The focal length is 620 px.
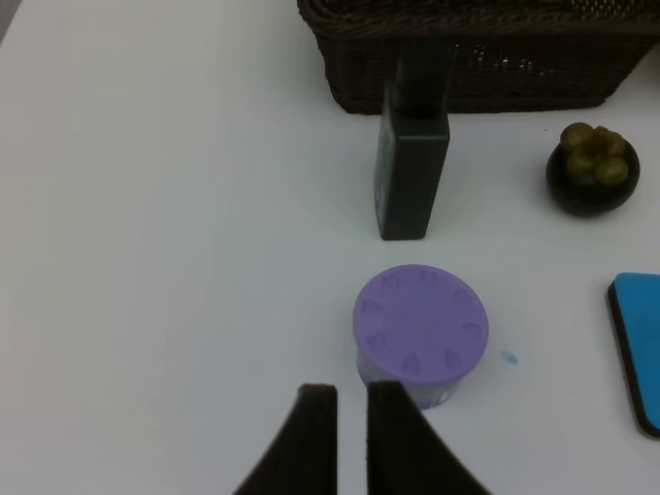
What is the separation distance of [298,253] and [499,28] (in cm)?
21.6

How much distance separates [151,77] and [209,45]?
66 mm

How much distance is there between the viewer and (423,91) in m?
0.37

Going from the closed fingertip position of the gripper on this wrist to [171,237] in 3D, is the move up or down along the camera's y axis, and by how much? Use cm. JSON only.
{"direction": "up", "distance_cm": 4.0}

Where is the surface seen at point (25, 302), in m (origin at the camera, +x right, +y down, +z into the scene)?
(-0.213, 0.036, 0.435)

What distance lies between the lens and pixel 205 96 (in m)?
0.55

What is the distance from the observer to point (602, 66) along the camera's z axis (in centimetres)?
49.6

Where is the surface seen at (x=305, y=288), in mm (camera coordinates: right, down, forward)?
(-21, 27, 448)

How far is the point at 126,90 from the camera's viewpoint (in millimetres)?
556

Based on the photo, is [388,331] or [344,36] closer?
[388,331]

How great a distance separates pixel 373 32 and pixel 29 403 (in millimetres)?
337

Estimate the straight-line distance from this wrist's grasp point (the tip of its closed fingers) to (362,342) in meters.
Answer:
0.24

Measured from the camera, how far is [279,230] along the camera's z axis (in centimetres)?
47.5

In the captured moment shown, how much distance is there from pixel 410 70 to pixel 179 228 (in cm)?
21.4

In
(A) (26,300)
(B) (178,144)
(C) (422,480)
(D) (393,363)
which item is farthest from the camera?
(B) (178,144)

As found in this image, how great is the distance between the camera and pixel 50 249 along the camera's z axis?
46.0 cm

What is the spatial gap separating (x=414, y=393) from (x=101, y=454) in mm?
190

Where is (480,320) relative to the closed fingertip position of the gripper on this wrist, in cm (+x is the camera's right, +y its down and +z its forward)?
(8.2, 1.1, 24.7)

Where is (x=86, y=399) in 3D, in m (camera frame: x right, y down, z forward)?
(-0.156, 0.094, 0.397)

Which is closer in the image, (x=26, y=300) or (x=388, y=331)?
(x=388, y=331)

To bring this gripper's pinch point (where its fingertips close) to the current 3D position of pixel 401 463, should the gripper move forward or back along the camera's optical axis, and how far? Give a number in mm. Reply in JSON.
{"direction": "back", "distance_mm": 34}

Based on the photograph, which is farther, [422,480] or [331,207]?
[331,207]

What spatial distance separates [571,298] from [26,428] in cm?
37.0

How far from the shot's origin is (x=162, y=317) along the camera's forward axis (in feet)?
1.42

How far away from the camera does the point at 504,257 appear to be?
46.6cm

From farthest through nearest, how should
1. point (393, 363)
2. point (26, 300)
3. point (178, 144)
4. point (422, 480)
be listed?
point (178, 144) > point (26, 300) > point (393, 363) > point (422, 480)

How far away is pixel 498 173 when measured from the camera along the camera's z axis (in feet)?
1.67
